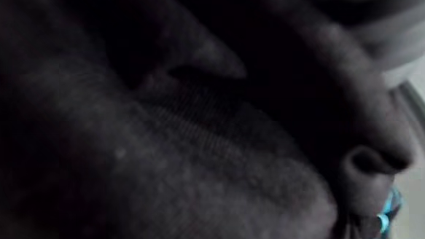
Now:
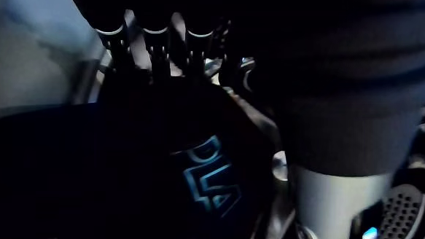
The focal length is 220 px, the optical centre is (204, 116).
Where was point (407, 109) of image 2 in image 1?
on the gripper
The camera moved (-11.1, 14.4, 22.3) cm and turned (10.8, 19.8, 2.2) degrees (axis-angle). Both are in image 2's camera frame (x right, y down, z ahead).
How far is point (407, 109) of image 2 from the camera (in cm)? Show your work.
Same point in image 1: it moves with the camera, so can't triangulate
Depth by eye ≈ 5.3 cm
